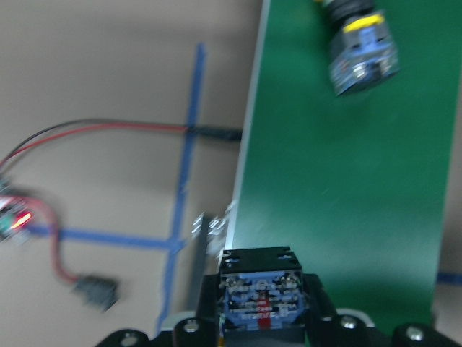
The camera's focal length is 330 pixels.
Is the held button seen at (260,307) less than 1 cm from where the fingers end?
no
